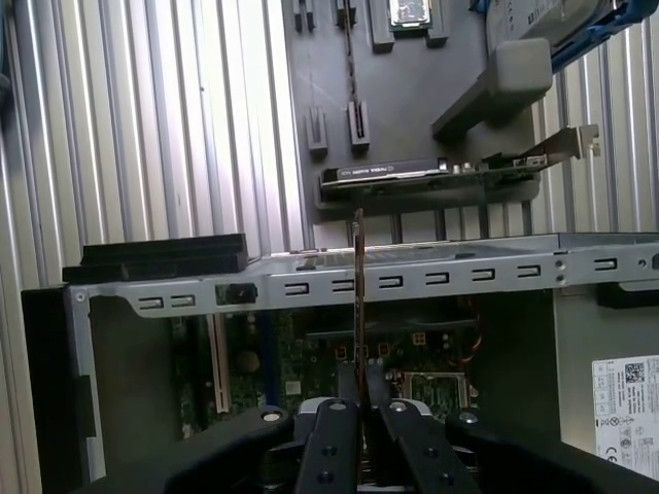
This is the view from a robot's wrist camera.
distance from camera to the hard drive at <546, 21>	10.4 inches
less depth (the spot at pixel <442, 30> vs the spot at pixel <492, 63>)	the spot at pixel <492, 63>
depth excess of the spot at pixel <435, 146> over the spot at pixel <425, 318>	5.6 inches
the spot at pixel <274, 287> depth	7.5 inches
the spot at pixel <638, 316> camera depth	8.2 inches
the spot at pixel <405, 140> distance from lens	13.8 inches
